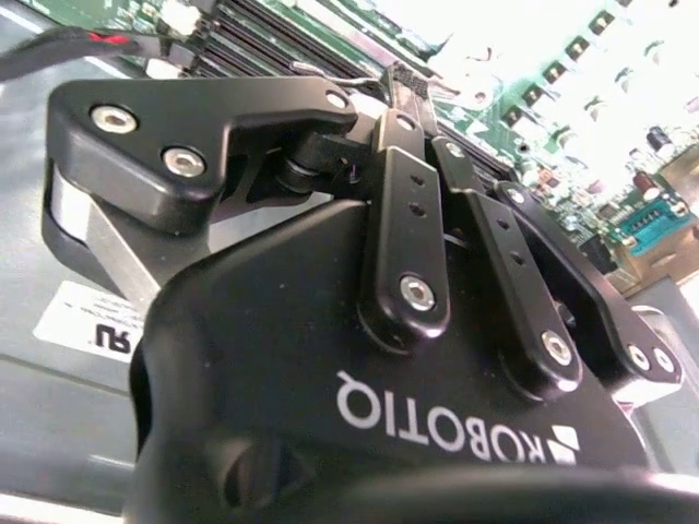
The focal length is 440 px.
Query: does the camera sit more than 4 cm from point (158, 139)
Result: Yes
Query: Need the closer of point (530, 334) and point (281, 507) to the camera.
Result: Point (281, 507)
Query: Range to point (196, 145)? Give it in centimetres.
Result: 7.3 cm
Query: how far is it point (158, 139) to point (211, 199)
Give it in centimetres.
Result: 1.3 cm
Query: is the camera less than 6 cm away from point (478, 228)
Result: No
